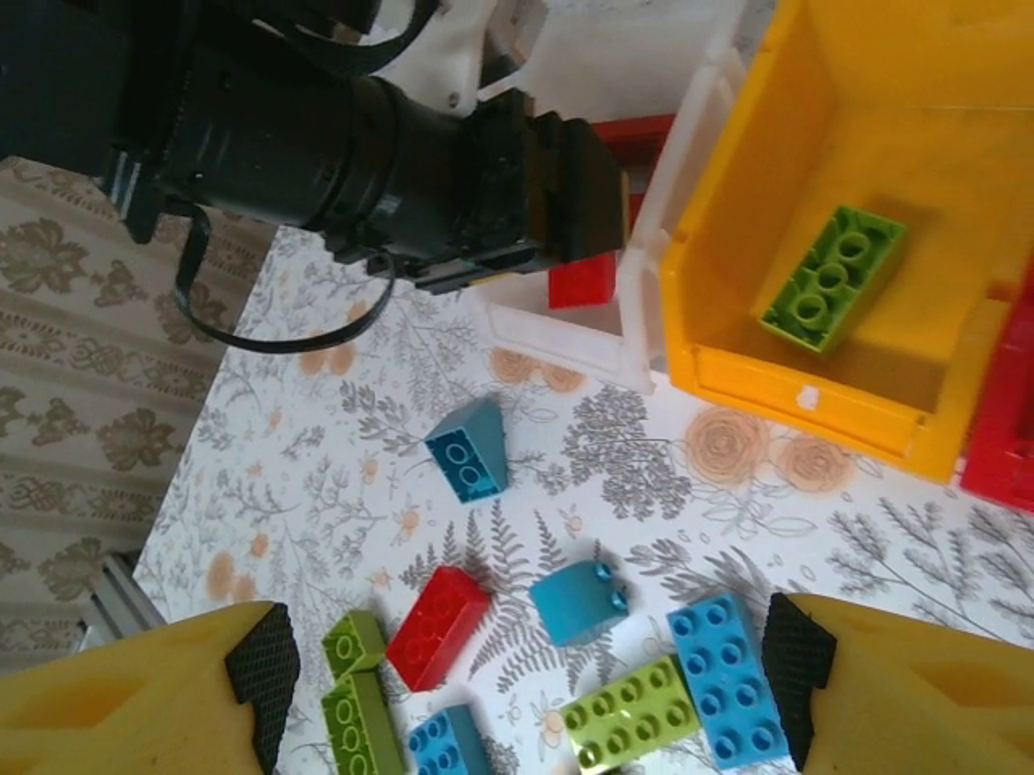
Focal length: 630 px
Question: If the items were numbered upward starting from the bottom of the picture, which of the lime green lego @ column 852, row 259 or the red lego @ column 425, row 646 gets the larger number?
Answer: the lime green lego

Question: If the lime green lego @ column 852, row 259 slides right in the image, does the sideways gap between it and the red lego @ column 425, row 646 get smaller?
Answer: no

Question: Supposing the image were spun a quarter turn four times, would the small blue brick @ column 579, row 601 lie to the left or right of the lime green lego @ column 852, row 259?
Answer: left

